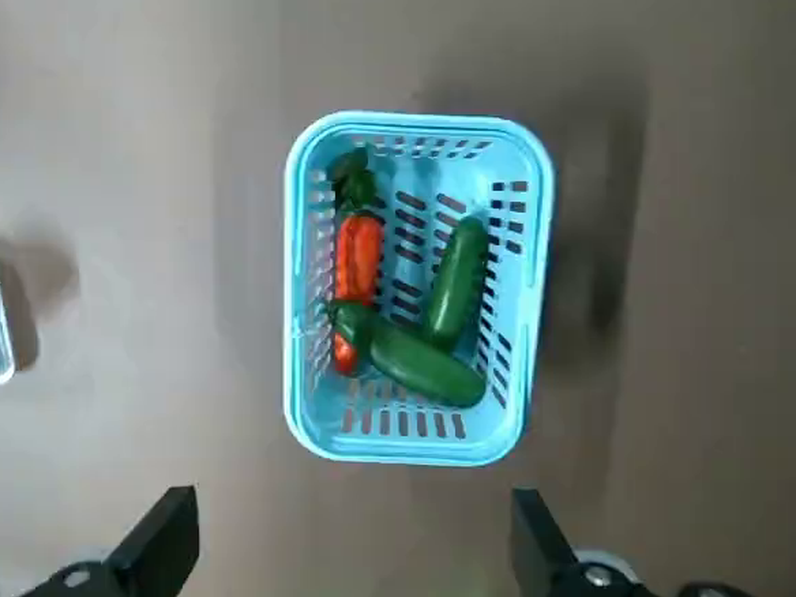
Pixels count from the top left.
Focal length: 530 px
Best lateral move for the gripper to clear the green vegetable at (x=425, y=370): left.
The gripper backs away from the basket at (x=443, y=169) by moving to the left.
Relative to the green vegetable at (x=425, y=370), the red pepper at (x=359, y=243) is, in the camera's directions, 6.4 cm left, 12.1 cm up and 1.3 cm forward.
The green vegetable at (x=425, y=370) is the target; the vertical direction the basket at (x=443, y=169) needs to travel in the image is down.
